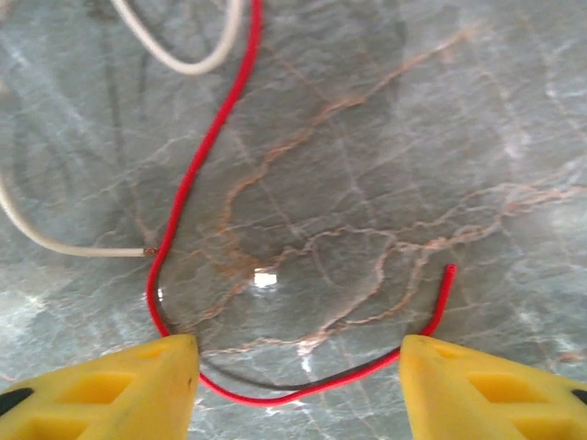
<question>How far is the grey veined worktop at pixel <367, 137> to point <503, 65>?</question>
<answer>28mm</answer>
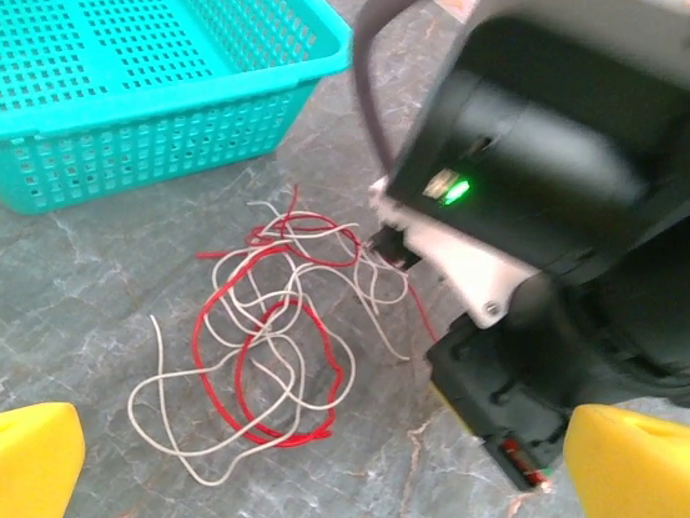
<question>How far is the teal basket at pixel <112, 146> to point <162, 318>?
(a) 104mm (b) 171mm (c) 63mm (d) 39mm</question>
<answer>a</answer>
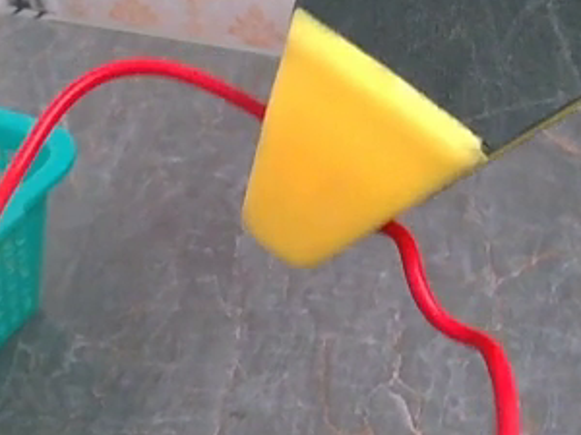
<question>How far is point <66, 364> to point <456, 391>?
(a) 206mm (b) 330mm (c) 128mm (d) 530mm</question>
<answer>a</answer>
